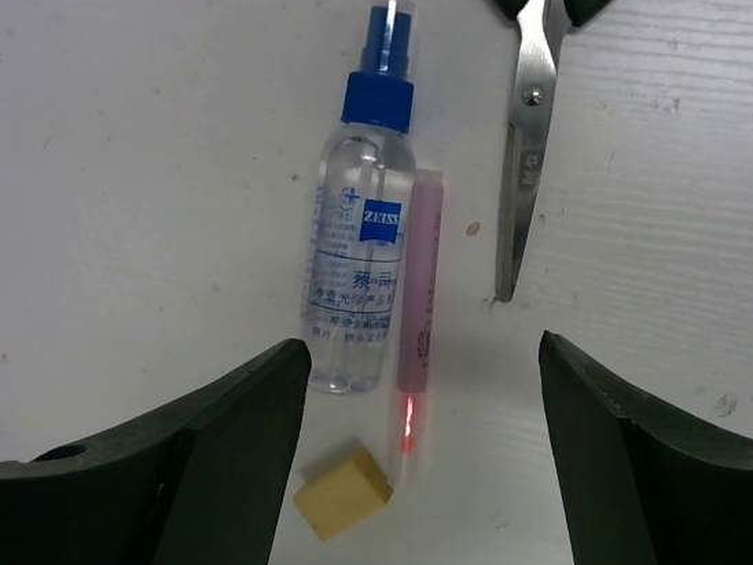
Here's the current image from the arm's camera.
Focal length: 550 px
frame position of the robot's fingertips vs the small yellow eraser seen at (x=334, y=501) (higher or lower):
higher
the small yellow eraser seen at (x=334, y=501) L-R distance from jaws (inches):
left 1.5
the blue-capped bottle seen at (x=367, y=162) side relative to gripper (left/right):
left
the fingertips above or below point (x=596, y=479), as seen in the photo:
above
